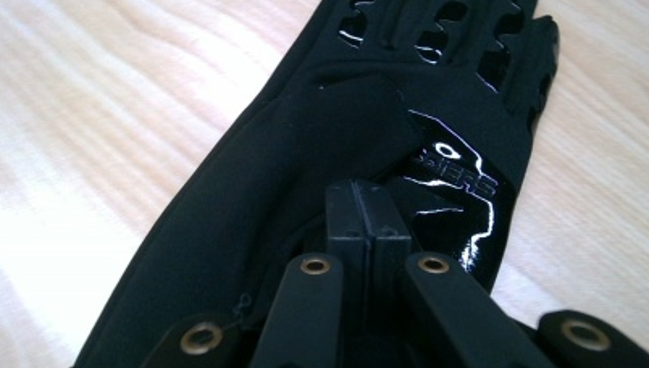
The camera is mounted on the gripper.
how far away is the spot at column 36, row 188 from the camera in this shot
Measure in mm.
120 millimeters
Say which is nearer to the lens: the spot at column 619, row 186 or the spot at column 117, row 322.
The spot at column 117, row 322
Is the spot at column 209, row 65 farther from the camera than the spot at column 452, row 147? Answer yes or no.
Yes
